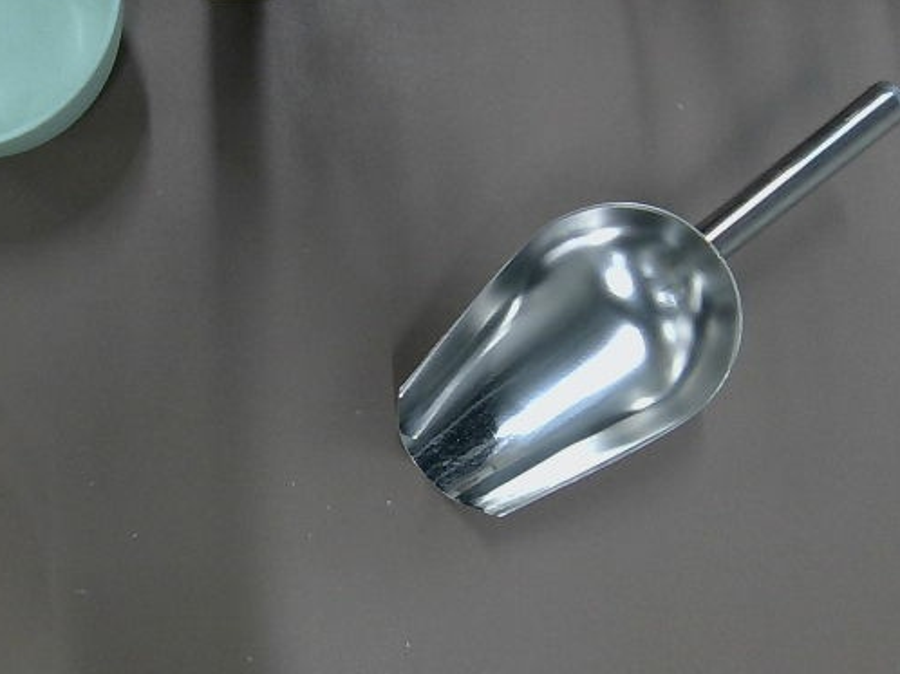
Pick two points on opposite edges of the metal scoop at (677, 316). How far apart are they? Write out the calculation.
Actual span ≈ 8.6 cm
Edges: (621, 203), (716, 392)
Apparent span = √((716 - 621)² + (392 - 203)²) = 212 px
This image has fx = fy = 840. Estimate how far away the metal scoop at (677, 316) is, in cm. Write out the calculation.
Distance from the camera = focal length · actual span / apparent span = 840 · 8.6 / 212 = 34.1 cm
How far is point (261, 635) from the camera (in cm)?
37.0
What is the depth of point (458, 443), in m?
0.361
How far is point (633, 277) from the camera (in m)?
0.349
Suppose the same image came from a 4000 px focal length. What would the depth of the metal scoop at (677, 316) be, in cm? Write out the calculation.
Distance from the camera = focal length · actual span / apparent span = 4000 · 8.6 / 212 = 162.3 cm
